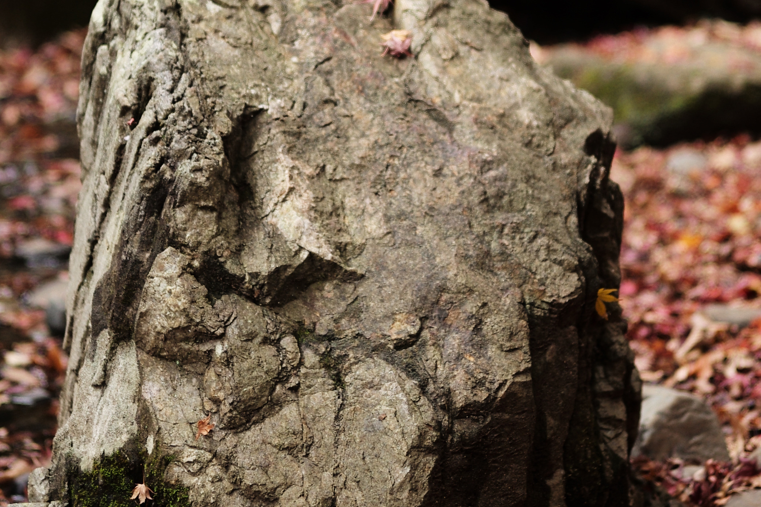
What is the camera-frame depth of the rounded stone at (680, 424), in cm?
386.7
